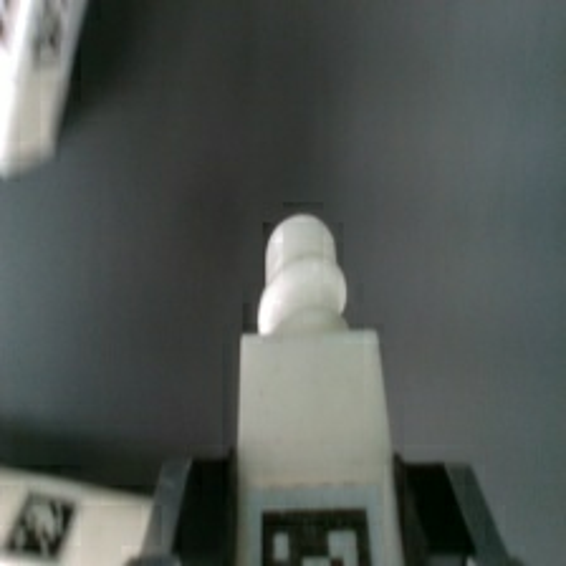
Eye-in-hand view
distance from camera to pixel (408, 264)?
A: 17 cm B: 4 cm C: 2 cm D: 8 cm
A
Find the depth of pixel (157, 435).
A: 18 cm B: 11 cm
A
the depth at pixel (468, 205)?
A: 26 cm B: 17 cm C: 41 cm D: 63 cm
B
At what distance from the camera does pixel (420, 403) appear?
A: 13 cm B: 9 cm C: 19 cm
C
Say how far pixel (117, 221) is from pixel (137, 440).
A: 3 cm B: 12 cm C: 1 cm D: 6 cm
D
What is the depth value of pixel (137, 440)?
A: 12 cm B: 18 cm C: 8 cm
B
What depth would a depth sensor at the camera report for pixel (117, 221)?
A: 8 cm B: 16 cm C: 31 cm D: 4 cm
B
